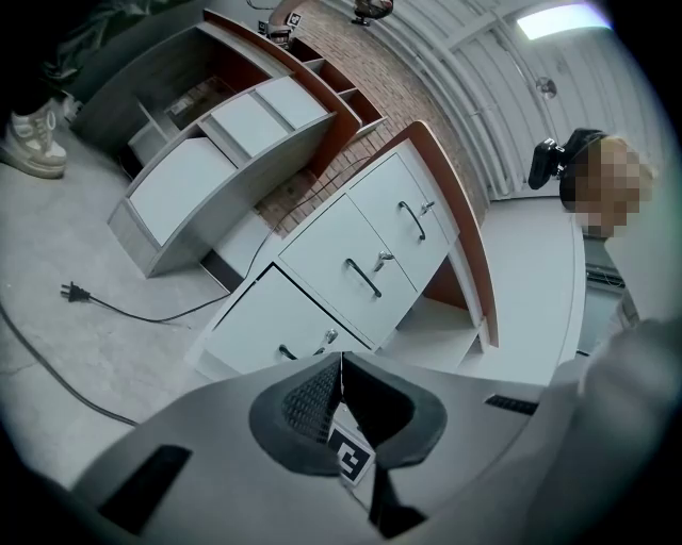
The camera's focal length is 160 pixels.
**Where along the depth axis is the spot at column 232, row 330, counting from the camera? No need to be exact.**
Depth: 10 in.

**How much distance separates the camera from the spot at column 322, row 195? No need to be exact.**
The depth is 32 in.

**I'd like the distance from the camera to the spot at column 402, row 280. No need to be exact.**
It's roughly 15 in from the lens.

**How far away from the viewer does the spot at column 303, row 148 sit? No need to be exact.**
Approximately 19 in.

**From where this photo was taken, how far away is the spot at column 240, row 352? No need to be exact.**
10 in, roughly.

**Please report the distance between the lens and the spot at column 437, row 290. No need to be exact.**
It's roughly 32 in from the lens.

